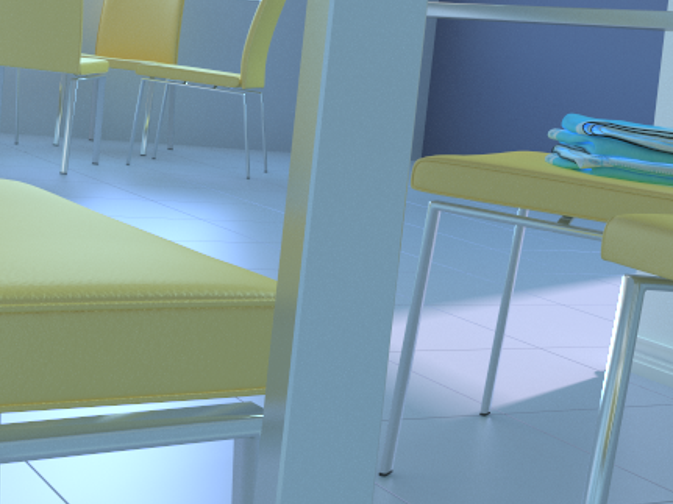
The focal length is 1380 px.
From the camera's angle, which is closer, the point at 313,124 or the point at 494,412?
the point at 313,124

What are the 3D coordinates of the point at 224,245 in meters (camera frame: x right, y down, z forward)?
(-0.27, -0.02, 3.40)

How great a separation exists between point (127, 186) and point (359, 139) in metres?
4.16

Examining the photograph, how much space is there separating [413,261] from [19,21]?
1.87 metres

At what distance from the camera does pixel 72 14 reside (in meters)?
4.62

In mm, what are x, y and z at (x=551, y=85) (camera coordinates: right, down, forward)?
(971, -752, 6164)

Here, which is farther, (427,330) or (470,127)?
(470,127)

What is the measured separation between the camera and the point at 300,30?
6.67 meters

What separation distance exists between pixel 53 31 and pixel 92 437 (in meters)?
4.24

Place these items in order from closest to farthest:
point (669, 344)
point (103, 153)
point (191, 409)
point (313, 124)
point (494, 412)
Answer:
1. point (313, 124)
2. point (191, 409)
3. point (494, 412)
4. point (669, 344)
5. point (103, 153)

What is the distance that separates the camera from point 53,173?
4644 mm

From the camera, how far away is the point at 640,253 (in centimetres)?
108

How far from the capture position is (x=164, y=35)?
6.02 meters

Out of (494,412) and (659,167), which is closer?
(659,167)

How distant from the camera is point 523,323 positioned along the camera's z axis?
2739 millimetres

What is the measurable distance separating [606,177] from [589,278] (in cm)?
192

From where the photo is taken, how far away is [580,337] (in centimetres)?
265

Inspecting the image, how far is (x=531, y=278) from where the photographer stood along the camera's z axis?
11.0 feet

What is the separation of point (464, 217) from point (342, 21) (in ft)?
13.9

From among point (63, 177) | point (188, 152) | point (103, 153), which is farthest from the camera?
point (188, 152)

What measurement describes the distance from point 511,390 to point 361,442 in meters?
1.77

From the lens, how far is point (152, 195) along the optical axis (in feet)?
14.1

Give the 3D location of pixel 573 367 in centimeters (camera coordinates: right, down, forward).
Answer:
(41, 20, 237)
